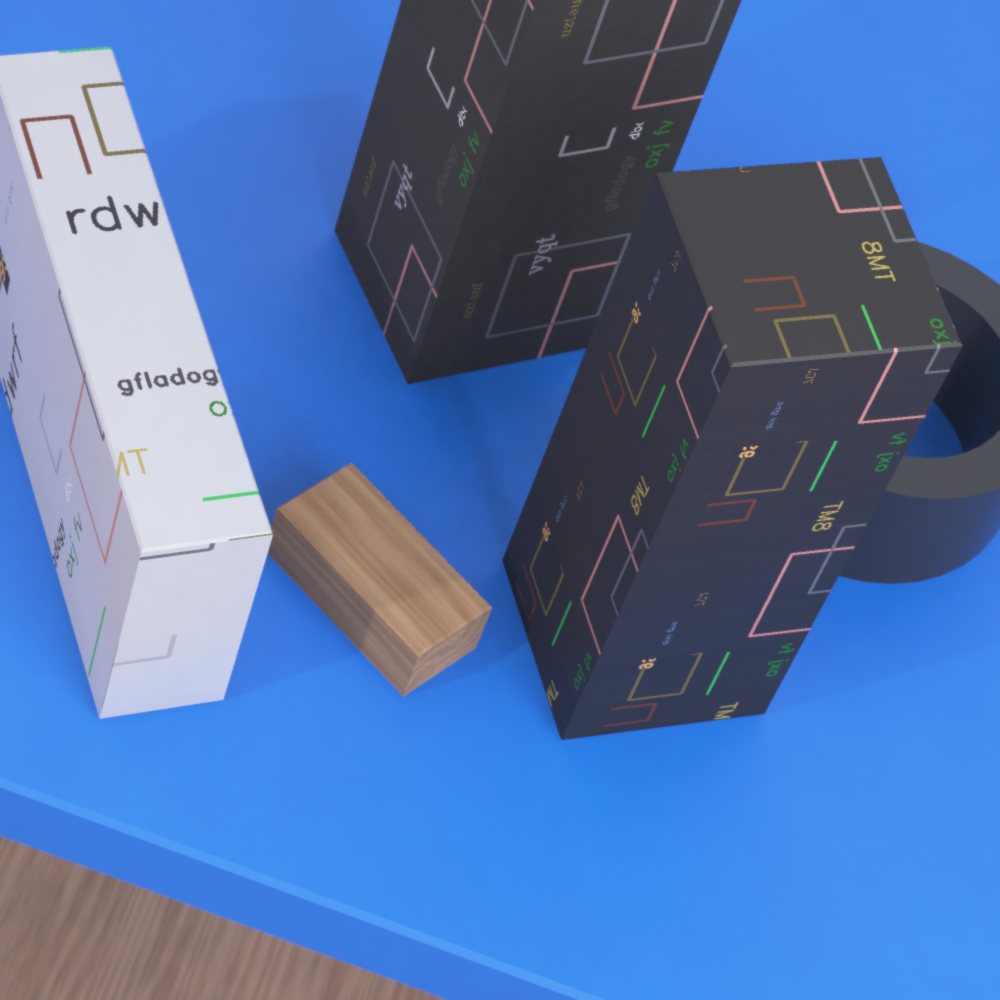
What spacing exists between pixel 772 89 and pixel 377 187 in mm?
193

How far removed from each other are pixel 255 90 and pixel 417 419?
0.144 metres

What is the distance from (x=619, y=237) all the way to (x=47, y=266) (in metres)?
0.193

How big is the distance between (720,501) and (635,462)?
29 mm

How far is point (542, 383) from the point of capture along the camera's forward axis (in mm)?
1134

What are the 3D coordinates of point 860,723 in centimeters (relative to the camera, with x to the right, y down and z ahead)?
(11.3, 7.0, 108.3)

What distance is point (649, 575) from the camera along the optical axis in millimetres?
984

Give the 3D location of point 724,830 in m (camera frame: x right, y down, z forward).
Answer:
(0.068, 0.100, 1.048)

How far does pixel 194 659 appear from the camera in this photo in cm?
100.9

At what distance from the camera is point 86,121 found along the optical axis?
40.83 inches

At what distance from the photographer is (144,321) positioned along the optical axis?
99.8 centimetres

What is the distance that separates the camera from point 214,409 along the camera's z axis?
38.77 inches

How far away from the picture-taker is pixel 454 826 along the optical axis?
1027mm

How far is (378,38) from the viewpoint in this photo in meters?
1.208

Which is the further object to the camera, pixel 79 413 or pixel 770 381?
pixel 79 413

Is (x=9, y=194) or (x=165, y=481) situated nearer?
(x=165, y=481)

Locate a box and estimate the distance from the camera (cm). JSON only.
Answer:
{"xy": [119, 394], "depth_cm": 98.0}

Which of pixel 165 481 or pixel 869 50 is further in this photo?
pixel 869 50
